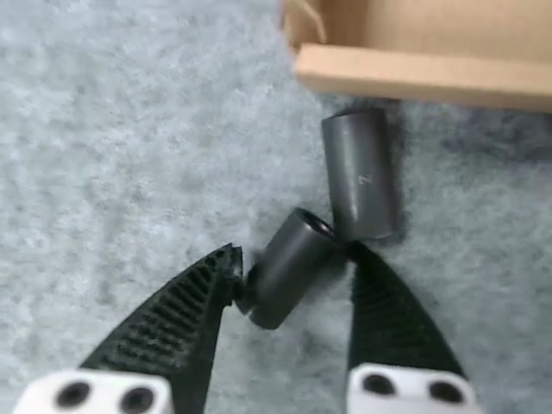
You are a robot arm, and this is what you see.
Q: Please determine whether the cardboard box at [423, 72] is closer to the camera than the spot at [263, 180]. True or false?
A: true
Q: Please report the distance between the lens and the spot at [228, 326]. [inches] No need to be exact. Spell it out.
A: six inches
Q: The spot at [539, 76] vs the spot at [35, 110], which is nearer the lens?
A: the spot at [539, 76]
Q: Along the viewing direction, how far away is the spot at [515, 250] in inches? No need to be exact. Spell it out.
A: five inches
